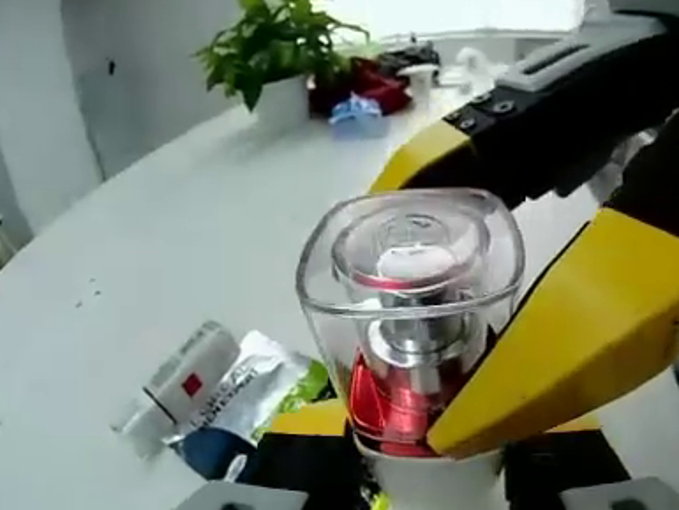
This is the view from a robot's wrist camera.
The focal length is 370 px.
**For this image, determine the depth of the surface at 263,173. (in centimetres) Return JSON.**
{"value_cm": 62.7}

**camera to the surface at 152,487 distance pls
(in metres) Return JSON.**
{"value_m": 0.194}

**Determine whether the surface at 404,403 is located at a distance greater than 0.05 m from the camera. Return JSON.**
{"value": true}

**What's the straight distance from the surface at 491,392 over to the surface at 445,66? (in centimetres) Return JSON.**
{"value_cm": 166.0}

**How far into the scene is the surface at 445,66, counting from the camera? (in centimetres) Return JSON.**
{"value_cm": 142.5}

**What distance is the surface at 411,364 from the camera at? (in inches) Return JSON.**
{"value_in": 2.6}

